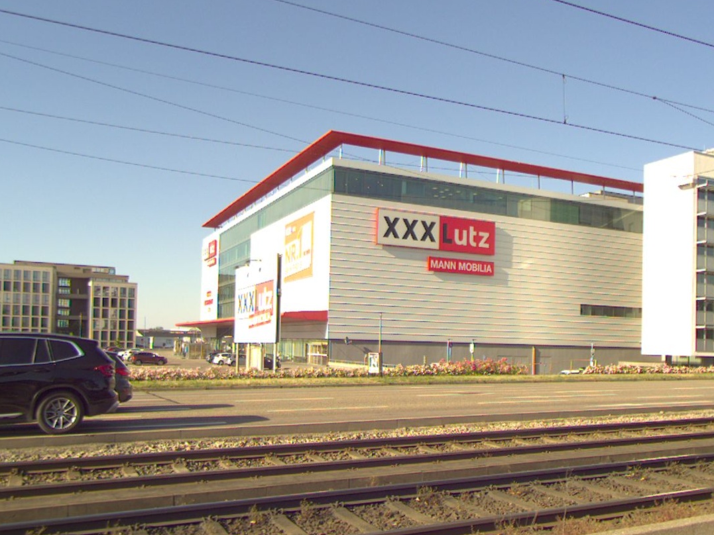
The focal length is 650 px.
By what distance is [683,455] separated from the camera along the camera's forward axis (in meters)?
9.20

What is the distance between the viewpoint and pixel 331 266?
8000cm

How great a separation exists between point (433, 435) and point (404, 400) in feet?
17.3

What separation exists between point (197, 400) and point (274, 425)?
5.44 m

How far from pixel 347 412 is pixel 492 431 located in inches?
119

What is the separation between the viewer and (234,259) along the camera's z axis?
3665 cm

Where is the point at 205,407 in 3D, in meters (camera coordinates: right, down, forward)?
(-3.27, 2.90, 13.84)

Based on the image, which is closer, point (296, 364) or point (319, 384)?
point (319, 384)

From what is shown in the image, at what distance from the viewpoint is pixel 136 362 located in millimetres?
11365

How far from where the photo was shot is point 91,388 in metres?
10.8

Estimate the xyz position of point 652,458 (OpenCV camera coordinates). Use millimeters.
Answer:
(4081, 2537, 8883)

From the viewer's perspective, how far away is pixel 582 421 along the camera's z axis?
1246cm

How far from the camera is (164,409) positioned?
13470 millimetres

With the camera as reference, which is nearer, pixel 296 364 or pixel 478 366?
pixel 296 364

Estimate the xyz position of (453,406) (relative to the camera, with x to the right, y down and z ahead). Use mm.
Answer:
(2154, 2990, 14408)

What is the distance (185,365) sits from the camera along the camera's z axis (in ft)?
97.2

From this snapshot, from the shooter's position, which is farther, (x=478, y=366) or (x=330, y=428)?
(x=478, y=366)

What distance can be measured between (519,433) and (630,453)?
2863mm

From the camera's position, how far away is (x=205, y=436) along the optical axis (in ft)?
33.2

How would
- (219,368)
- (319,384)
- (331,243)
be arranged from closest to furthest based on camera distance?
(319,384) < (219,368) < (331,243)

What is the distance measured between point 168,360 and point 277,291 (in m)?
6.06

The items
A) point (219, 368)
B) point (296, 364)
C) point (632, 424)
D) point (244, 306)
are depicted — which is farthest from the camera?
point (244, 306)

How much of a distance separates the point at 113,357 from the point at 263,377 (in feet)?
49.2
